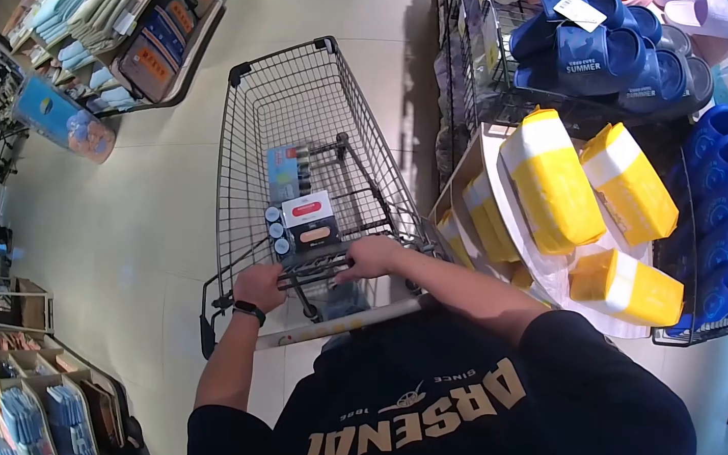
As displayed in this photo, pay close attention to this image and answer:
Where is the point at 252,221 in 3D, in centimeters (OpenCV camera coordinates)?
(-33.1, -1.6, 89.3)

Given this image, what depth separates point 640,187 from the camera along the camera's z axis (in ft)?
1.213

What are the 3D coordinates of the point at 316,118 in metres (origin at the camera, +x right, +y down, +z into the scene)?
(-0.178, -0.398, 1.094)

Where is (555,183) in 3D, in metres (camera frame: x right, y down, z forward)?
(0.275, -0.061, 0.387)

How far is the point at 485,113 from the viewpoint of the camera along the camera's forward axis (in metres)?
0.692

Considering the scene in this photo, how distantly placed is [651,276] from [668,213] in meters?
0.127

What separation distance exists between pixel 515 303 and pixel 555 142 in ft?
0.817

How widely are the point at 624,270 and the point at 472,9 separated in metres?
0.811

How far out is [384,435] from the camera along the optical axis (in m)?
0.235

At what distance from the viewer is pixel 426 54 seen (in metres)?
1.566

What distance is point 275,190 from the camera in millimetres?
1050

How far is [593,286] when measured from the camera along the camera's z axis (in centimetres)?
38.1

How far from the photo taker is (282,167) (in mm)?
1049

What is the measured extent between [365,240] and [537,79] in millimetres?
435

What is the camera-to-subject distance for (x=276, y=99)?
1.057 meters

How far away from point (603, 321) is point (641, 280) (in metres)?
0.121

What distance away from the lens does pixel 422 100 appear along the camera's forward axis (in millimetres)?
1535
